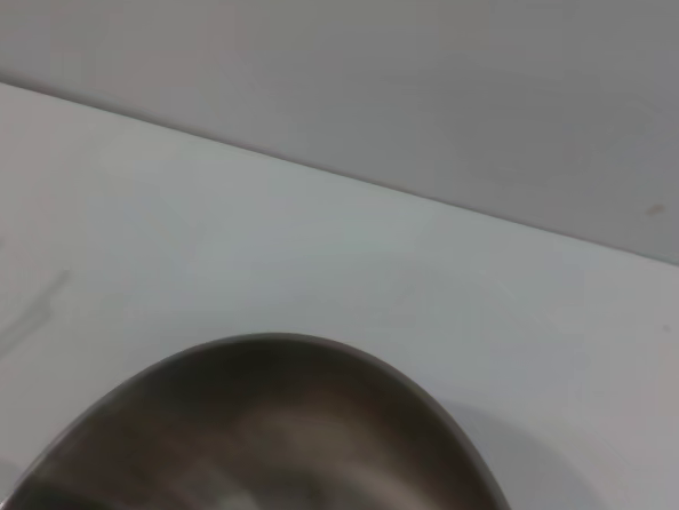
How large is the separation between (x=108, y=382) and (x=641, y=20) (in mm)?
310

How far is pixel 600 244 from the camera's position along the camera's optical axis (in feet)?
1.300

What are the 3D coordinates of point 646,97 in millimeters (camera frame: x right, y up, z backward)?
(136, 70, -308)

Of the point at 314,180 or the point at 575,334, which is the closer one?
the point at 575,334

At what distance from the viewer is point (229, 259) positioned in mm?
422

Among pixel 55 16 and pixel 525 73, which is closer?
pixel 525 73

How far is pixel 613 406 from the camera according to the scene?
1.101 ft

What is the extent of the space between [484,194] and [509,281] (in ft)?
0.179

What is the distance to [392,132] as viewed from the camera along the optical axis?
15.84 inches

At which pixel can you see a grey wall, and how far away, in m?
(434, 79), 0.356 m

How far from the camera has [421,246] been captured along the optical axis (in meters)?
0.416

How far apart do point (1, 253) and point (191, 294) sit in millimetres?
134

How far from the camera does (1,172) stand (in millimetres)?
495

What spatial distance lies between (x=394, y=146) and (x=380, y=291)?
3.42 inches

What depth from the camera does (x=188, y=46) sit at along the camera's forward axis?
1.396ft

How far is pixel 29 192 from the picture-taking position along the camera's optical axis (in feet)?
1.569

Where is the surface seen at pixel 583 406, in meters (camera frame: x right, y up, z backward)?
(0.119, -0.074, -0.338)
